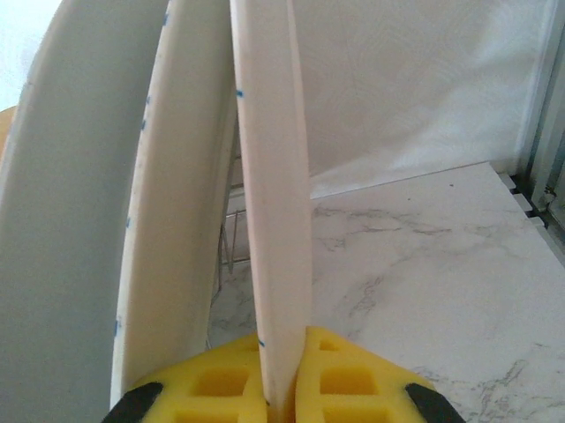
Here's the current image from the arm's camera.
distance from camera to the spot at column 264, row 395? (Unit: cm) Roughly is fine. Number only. 6
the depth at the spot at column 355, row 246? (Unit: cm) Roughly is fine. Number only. 30
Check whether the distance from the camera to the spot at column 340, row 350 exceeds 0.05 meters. Yes.
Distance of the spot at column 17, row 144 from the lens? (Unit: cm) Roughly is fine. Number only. 7
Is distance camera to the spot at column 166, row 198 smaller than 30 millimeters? No.
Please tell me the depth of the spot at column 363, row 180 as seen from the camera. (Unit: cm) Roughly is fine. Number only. 34
